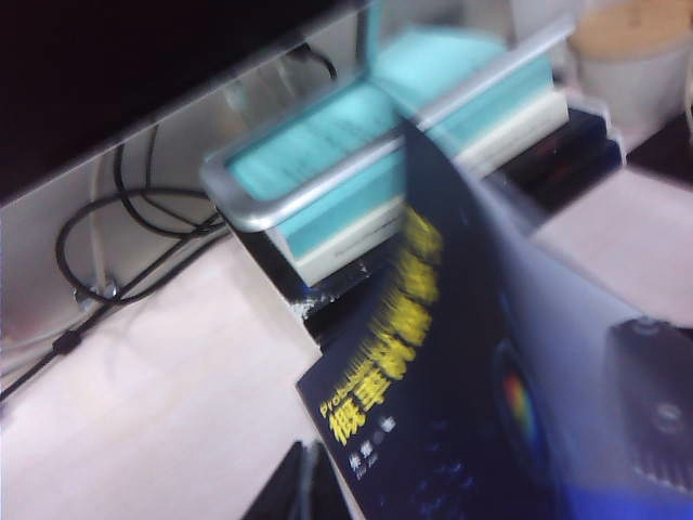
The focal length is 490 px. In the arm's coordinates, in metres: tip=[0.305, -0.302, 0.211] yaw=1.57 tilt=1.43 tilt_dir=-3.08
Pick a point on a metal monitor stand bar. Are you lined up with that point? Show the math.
Metal monitor stand bar: pixel (325, 185)
Going straight down, the gripper lands: below the picture
Offset right in the picture ≈ -0.042 m
Offset up in the picture ≈ 0.248 m
Picture right, in the arm's axes = (cos(yaw), sin(yaw)) = (cos(1.57), sin(1.57)) = (0.001, 1.000)
Picture up, in the arm's axes = (-sin(yaw), cos(yaw)) = (-1.000, 0.001)
Move = offset right · picture right + offset up · picture up = -0.042 · (0.001, 1.000) + 0.248 · (-1.000, 0.001) = (-0.248, -0.042) m
New position = tip + move = (0.305, -0.302) + (-0.248, -0.042) = (0.057, -0.344) m
Length of the move = √((-0.248)² + (-0.042)²) = 0.252 m
Lined up (within 0.02 m)? 0.252 ≥ 0.02, so no
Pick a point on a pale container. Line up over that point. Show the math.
Pale container: pixel (632, 54)
Going straight down, the gripper lands: below the picture
Offset right in the picture ≈ 0.200 m
Offset up in the picture ≈ 0.359 m
Picture right, in the arm's axes = (cos(yaw), sin(yaw)) = (cos(1.57), sin(1.57)) = (0.001, 1.000)
Picture up, in the arm's axes = (-sin(yaw), cos(yaw)) = (-1.000, 0.001)
Move = offset right · picture right + offset up · picture up = 0.200 · (0.001, 1.000) + 0.359 · (-1.000, 0.001) = (-0.359, 0.200) m
New position = tip + move = (0.305, -0.302) + (-0.359, 0.200) = (-0.054, -0.102) m
Length of the move = √((-0.359)² + 0.200²) = 0.411 m
Already lined up (within 0.02 m)? 0.411 ≥ 0.02, so no
